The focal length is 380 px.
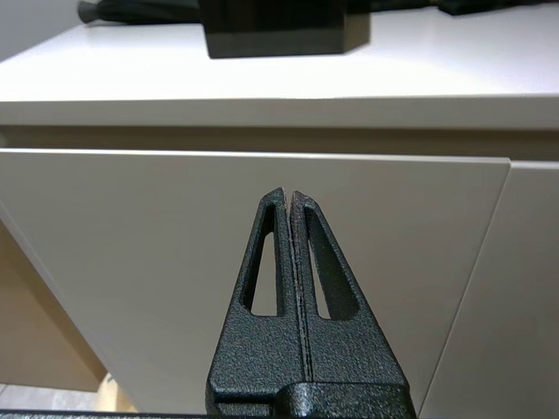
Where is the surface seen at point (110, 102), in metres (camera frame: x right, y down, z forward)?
(-0.148, -0.094, 0.324)

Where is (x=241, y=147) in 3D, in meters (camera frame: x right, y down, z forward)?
(-0.034, -0.054, 0.328)

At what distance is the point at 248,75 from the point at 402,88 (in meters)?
0.128

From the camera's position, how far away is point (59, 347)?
3.662ft

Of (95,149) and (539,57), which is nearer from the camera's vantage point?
(539,57)

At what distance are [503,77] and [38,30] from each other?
70.1 cm

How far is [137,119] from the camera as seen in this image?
1.077 ft

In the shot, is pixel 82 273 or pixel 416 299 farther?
pixel 82 273

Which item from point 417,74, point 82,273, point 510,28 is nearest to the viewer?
point 417,74

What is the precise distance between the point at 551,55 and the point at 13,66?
54.6cm

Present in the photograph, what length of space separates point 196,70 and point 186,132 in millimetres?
66

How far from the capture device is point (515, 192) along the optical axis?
0.300 m

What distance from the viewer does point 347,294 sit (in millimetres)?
92

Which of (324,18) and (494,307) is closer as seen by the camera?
(324,18)

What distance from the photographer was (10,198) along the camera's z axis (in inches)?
17.22

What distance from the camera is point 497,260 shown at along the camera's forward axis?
344 millimetres

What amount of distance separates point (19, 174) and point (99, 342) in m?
0.364

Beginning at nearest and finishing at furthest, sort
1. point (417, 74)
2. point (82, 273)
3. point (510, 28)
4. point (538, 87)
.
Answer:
point (538, 87)
point (417, 74)
point (510, 28)
point (82, 273)

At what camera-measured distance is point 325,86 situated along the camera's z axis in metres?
0.298

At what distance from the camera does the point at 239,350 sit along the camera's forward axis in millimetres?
76

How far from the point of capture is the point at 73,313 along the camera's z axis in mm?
591

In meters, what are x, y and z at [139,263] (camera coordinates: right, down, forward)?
(-0.176, 0.069, 0.464)

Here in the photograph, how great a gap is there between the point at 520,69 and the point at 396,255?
0.588 feet
